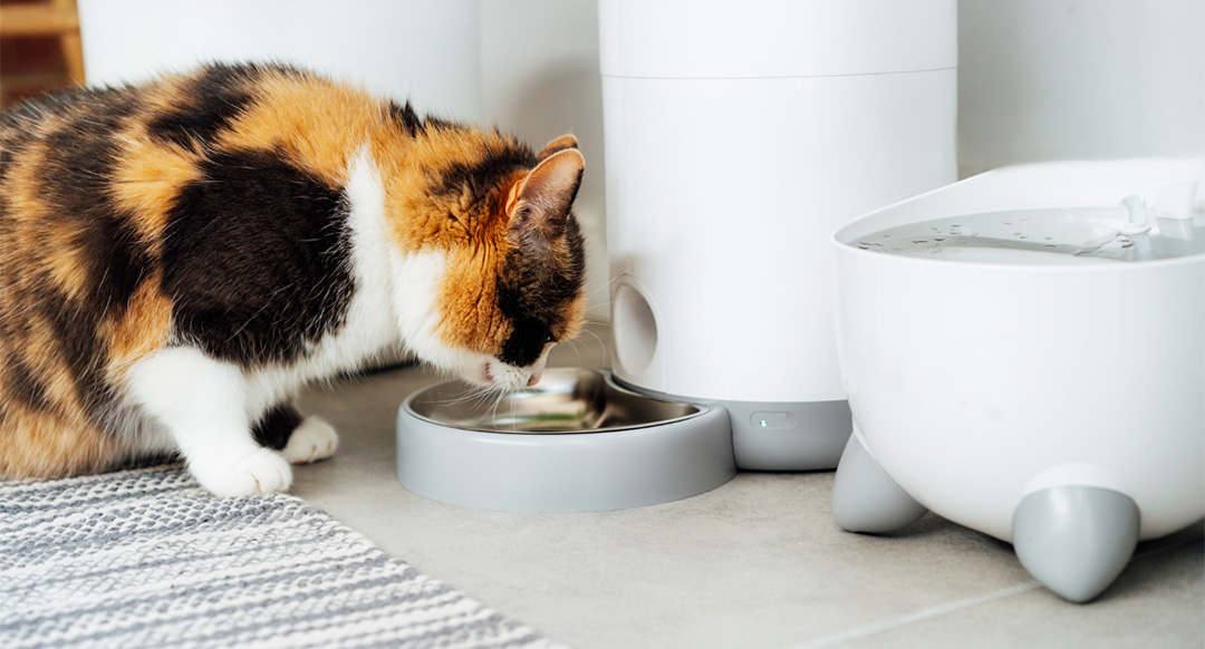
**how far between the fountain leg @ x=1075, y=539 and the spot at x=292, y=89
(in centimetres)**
Around 43.4 centimetres.

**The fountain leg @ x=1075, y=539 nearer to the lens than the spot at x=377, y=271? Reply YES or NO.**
YES.

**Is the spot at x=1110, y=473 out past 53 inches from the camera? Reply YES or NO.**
NO.

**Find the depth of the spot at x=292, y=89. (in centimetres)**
Around 86.5 centimetres.

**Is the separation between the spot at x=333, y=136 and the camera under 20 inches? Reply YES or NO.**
NO.

